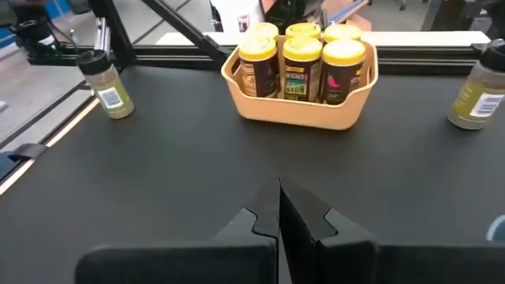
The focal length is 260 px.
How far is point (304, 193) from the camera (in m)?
0.086
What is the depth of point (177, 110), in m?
0.432
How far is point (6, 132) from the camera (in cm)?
183.6
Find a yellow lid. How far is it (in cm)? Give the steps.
Position in the image: (342, 51)
Edges: (323, 52), (364, 52)
Size in the image = 364 - 323 = 41 px
Physical size: about 4.7 cm
Distance from the camera = focal length * physical size / size in the image = 260 * 4.7 / 41 = 29.8 cm
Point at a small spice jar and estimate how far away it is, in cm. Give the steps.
Position in the image: (302, 47)
Edges: (285, 69), (319, 69)
Size in the image = 319 - 285 = 34 px
Physical size: about 4.3 cm
Distance from the camera = focal length * physical size / size in the image = 260 * 4.3 / 34 = 32.9 cm
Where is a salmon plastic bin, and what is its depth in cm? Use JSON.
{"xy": [272, 110], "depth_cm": 35.2}
